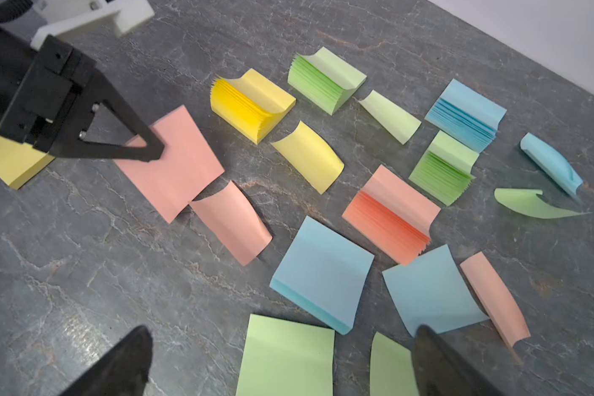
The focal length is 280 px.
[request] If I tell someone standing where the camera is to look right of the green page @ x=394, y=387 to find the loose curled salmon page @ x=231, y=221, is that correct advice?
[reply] no
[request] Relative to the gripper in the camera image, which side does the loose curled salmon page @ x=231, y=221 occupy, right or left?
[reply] left
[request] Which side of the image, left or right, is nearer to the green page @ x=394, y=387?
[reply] right
